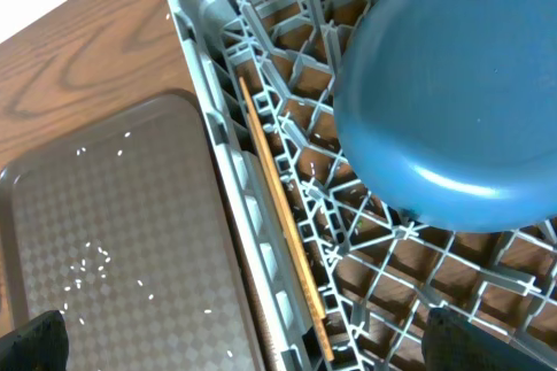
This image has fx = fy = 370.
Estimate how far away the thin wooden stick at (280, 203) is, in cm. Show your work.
Actual span ≈ 27.5 cm
Edge pixels: (239, 78), (332, 358)
Span in pixels = sqrt((332 - 239)^2 + (358 - 78)^2) = 295 px
Depth = focal length * actual span / span in pixels = 370 * 27.5 / 295 = 34.5 cm
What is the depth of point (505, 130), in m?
0.221
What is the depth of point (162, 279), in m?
0.402
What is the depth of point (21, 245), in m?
0.467
